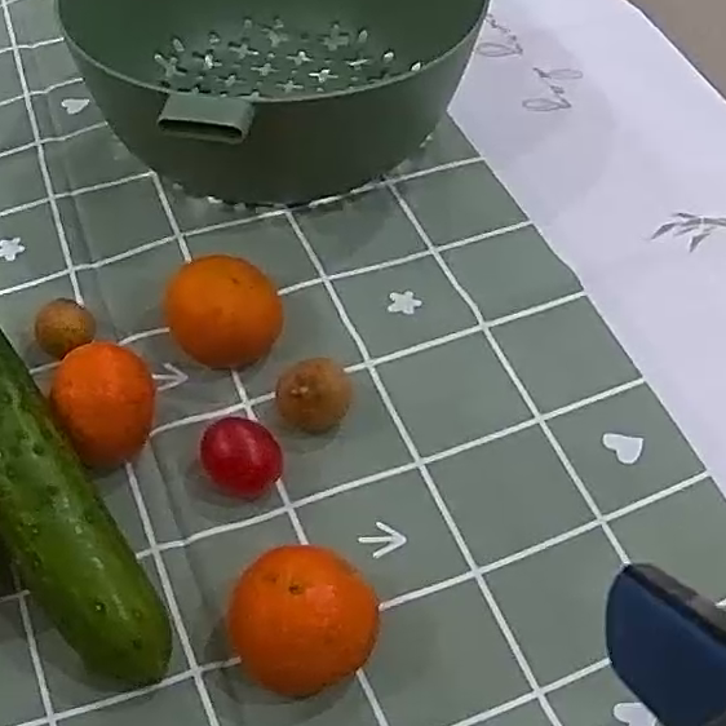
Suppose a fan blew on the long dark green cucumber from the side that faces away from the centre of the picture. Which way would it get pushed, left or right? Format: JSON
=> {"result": "right"}
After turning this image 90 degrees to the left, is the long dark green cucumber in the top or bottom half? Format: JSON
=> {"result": "bottom"}
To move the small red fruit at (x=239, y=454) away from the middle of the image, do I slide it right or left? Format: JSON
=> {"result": "left"}
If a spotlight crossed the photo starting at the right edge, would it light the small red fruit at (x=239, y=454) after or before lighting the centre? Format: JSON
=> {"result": "after"}
